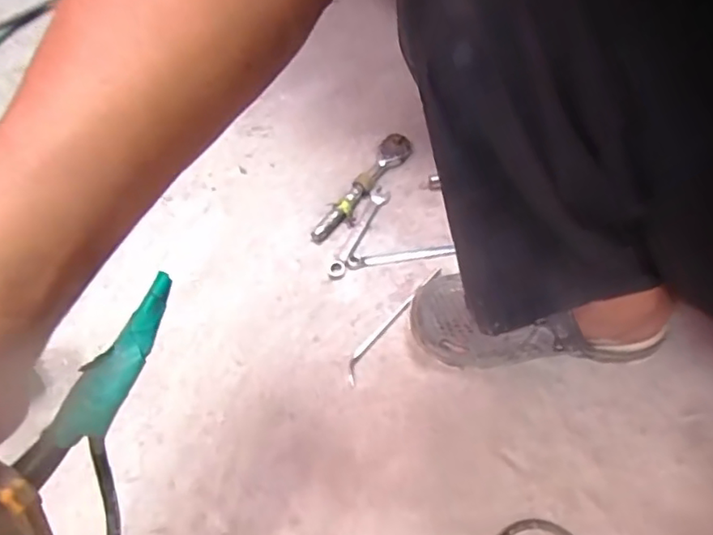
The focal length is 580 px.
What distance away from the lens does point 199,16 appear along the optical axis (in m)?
0.231

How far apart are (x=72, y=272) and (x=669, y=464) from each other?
0.550 m

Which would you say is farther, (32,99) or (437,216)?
(437,216)

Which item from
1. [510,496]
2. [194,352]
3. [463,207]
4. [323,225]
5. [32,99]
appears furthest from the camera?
[323,225]

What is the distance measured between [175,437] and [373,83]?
54.4 centimetres

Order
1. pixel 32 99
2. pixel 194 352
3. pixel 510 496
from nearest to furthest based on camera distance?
pixel 32 99
pixel 510 496
pixel 194 352

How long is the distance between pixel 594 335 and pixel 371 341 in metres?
0.223

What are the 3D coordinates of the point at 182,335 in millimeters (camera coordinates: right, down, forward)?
(-178, 71, 612)

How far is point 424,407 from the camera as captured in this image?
1.883ft

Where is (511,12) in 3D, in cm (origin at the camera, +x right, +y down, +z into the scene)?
(6.9, -11.3, 25.9)

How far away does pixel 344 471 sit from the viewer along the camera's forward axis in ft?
1.779

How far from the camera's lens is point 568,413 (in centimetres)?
57.1

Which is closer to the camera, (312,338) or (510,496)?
(510,496)

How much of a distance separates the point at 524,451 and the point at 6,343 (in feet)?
1.560

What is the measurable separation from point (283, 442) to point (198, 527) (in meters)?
0.100

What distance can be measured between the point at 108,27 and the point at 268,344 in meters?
0.429

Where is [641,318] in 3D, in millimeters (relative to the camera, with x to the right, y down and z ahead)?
(265, 48, 529)

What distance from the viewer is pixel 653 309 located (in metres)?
0.522

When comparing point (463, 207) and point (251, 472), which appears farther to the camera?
point (251, 472)

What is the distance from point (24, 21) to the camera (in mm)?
882

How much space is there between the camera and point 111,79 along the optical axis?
8.51 inches

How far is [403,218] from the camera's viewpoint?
71.3cm

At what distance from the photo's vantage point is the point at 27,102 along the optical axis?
21.3 cm
